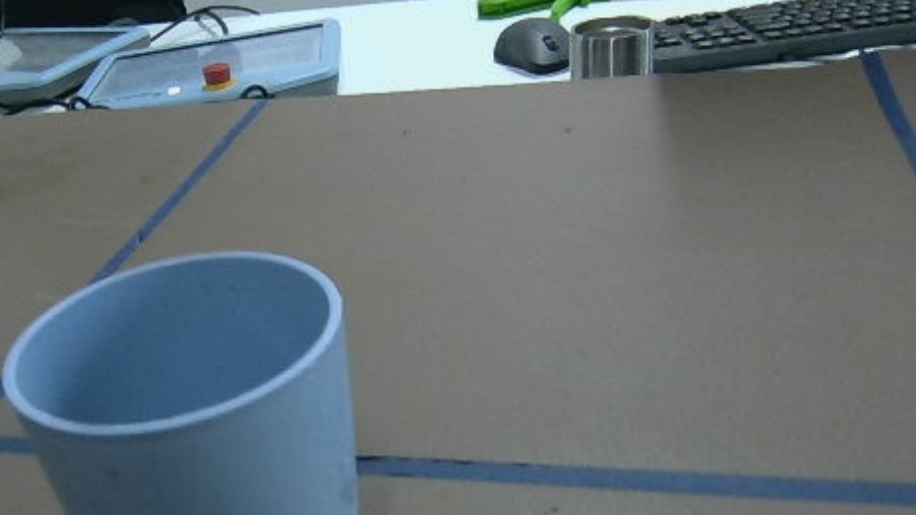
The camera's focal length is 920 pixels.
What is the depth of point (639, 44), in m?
0.627
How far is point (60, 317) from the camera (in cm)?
23.2
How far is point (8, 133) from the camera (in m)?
0.714
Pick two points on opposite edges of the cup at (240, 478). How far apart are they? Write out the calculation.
Real span ≈ 7.3 cm
Opposite edges: (56, 494), (354, 469)
Apparent span = √((354 - 56)² + (494 - 469)²) = 299 px
